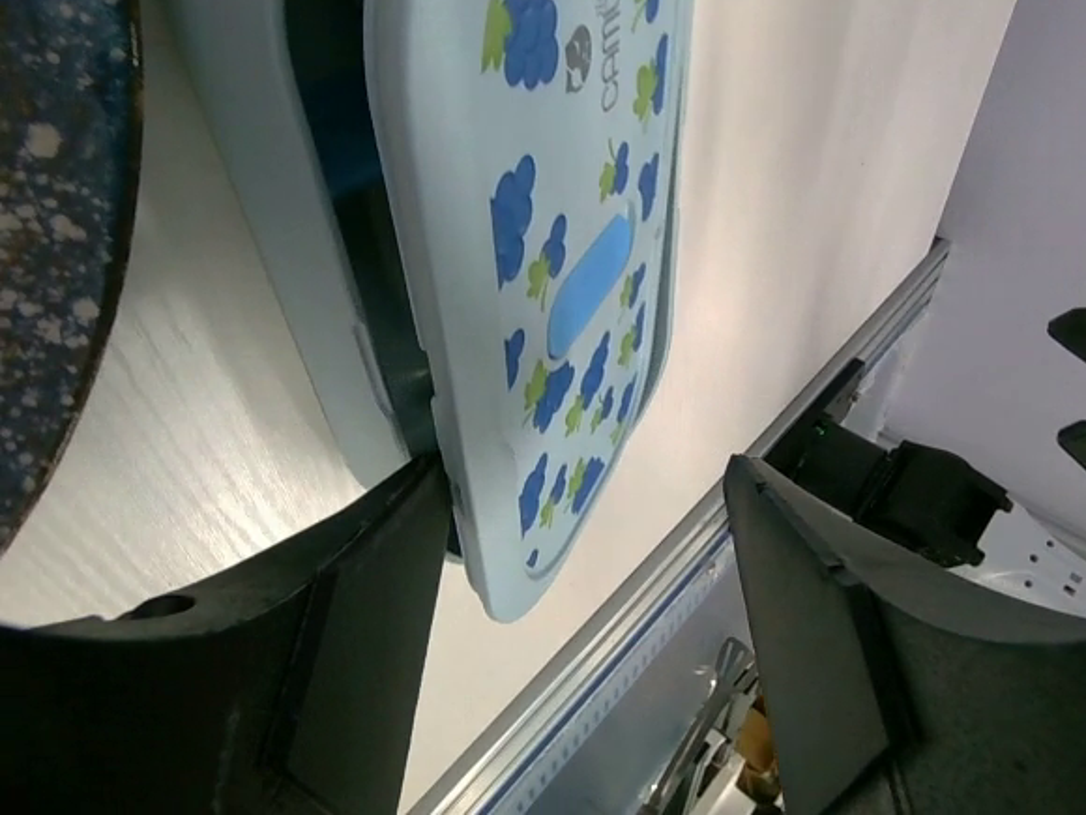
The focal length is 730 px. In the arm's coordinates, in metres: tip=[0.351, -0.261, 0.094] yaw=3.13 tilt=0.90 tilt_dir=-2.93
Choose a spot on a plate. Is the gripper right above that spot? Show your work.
Plate: pixel (68, 0)
Spot straight below the gripper: (533, 430)
Offset right in the image ≈ -0.041 m
Offset up in the image ≈ 0.085 m
Image right, in the arm's axes = (cos(yaw), sin(yaw)) = (cos(3.13), sin(3.13)) = (-1.000, 0.012)
Image up, in the arm's axes = (-sin(yaw), cos(yaw)) = (-0.012, -1.000)
Move = offset right × image right + offset up × image up = -0.041 × (-1.000, 0.012) + 0.085 × (-0.012, -1.000) = (0.040, -0.085) m
Target = tip + move = (0.351, -0.261) + (0.040, -0.085) = (0.391, -0.346) m
Length of the move = √(0.040² + (-0.085)²) = 0.094 m
Lined up (within 0.02 m)? 0.094 ≥ 0.02, so no
